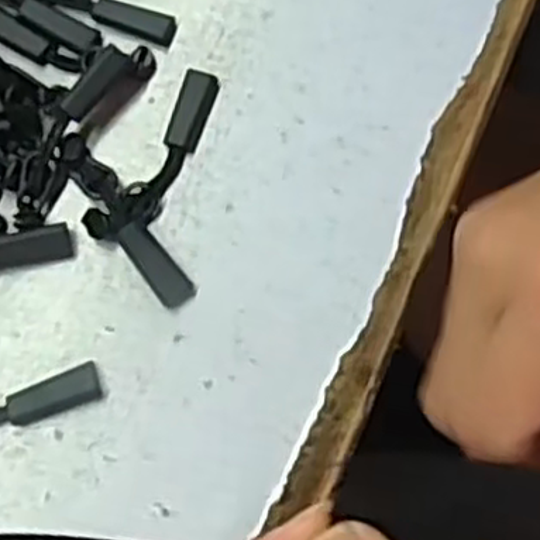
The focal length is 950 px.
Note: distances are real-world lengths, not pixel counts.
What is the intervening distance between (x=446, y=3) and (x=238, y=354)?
118 millimetres

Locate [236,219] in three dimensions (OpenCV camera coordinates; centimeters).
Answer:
(-0.9, -1.4, 26.4)

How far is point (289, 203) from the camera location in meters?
0.264

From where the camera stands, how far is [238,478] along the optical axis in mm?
250

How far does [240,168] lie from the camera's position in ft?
0.875

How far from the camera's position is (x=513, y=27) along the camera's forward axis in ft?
0.898

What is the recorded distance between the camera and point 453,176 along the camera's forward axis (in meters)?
0.268

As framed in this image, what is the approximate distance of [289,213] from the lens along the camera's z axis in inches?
10.40

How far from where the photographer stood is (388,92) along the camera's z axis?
27.0cm

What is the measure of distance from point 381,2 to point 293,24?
2.7 centimetres

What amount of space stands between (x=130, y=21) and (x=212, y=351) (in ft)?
0.323

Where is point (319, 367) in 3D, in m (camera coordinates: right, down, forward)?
(0.013, 0.025, 0.255)

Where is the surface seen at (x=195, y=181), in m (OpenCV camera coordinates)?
(-0.021, -0.025, 0.266)

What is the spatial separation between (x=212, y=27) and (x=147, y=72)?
0.024 meters

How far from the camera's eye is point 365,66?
0.892ft

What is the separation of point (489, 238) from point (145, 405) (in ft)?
0.323

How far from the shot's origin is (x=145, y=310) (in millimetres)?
259

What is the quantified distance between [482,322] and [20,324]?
0.398ft
